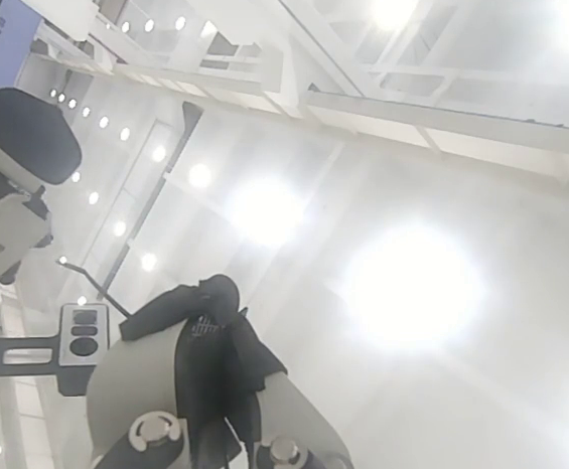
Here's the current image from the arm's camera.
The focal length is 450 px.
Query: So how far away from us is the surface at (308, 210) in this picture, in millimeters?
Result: about 5519 mm
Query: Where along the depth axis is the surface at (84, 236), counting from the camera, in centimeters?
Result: about 721.7 cm
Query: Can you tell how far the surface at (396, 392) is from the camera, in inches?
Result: about 157.1 in
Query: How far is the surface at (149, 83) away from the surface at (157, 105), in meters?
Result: about 0.389 m
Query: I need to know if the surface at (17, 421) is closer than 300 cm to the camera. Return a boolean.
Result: false
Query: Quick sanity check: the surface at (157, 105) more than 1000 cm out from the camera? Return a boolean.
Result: false
